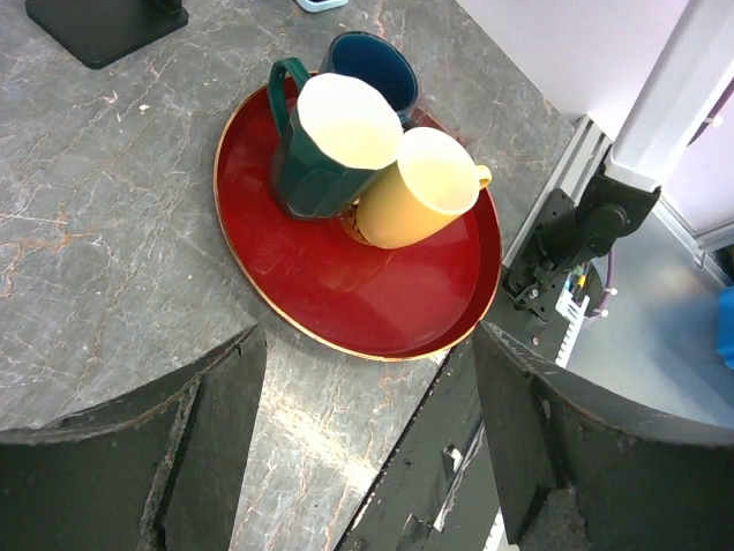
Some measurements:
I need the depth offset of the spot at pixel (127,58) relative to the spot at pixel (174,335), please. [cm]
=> 5.9
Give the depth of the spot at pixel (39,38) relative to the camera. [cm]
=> 36.5
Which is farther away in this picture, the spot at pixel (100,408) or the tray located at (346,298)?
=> tray located at (346,298)
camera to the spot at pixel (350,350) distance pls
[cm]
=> 36.6
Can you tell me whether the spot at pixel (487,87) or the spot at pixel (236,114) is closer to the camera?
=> spot at pixel (236,114)
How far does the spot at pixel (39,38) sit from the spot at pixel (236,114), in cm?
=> 16.0
